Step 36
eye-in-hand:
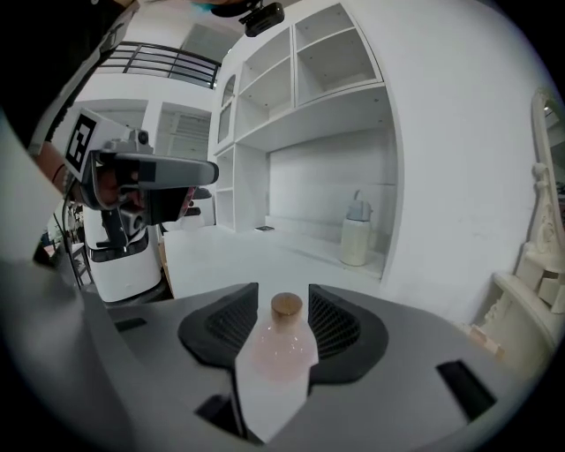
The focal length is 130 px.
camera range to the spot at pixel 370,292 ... 25.7 centimetres
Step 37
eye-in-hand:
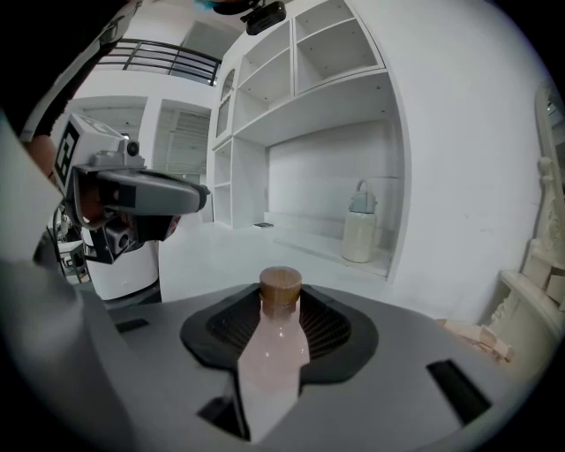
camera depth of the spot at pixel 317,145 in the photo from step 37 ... 58.6 centimetres
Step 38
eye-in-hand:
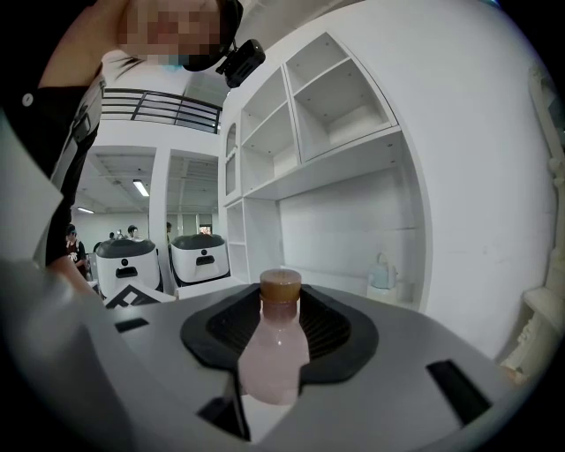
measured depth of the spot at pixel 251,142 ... 69.0 centimetres
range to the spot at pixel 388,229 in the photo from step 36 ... 44.7 centimetres
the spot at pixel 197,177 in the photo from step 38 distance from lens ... 263.0 centimetres
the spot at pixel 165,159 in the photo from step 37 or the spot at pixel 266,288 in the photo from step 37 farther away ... the spot at pixel 165,159 in the photo from step 37
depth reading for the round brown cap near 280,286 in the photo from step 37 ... 9.1 centimetres
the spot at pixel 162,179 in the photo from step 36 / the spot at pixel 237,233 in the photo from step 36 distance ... 66.9 centimetres
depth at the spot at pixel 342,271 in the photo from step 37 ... 31.2 centimetres
